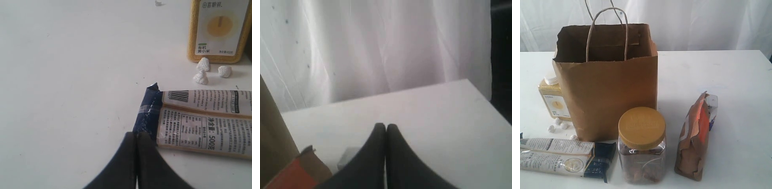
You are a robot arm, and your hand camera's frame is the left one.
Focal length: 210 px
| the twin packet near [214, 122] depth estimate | 21.6 cm |
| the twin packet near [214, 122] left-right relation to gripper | Right |
